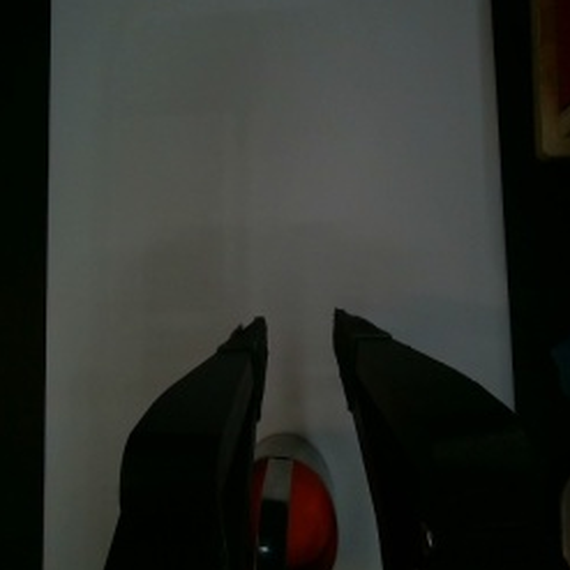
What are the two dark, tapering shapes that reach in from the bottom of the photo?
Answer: They are the two fingers of the gripper.
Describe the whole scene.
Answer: A dimly lit view looks past two black gripper fingers at a plain, pale, sheet-like rectangle with dark areas on either side. A rounded red object with a pale stripe sits between the fingers at the bottom edge. Part of another object with a tan edge shows at the upper right.
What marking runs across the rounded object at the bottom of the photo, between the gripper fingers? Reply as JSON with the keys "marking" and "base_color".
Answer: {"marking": "stripe", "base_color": "red"}
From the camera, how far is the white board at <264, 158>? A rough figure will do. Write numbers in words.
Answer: Twenty-two centimetres
